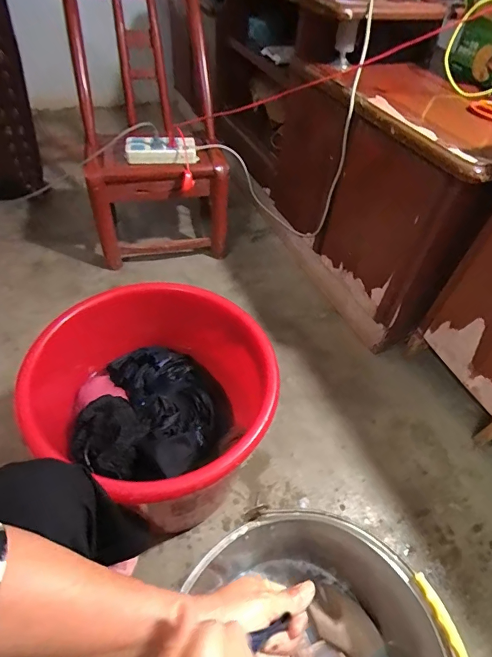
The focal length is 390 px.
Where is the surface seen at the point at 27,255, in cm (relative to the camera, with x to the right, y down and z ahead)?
(-67.9, -22.8, 124.0)

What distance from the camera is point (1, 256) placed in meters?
1.31

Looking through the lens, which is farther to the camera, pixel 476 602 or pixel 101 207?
pixel 101 207

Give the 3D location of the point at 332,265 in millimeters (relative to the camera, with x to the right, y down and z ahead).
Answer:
(250, -182, 1125)

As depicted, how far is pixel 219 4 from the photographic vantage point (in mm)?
1155

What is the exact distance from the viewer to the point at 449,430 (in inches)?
36.41

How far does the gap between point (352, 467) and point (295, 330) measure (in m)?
0.40

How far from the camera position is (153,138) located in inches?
41.82

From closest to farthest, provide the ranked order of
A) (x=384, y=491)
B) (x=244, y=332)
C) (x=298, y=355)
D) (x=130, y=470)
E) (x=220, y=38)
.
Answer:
1. (x=130, y=470)
2. (x=244, y=332)
3. (x=384, y=491)
4. (x=298, y=355)
5. (x=220, y=38)

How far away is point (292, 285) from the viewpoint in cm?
118.5

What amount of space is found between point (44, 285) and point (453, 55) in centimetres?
119.4

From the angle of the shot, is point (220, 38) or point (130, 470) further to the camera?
point (220, 38)

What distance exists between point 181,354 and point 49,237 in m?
0.88

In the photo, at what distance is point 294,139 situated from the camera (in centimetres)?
119.2

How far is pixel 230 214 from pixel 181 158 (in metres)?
0.37

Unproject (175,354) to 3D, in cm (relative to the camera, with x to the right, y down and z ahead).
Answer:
(-12.9, 4.8, 73.1)

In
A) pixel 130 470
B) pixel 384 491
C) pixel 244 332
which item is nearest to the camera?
pixel 130 470

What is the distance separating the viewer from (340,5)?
2.614ft

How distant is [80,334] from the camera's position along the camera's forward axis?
0.69m

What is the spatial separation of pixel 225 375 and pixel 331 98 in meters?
0.77

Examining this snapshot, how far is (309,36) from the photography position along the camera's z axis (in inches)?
37.62

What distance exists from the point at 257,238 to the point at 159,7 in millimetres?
730

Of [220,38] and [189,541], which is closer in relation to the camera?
[189,541]
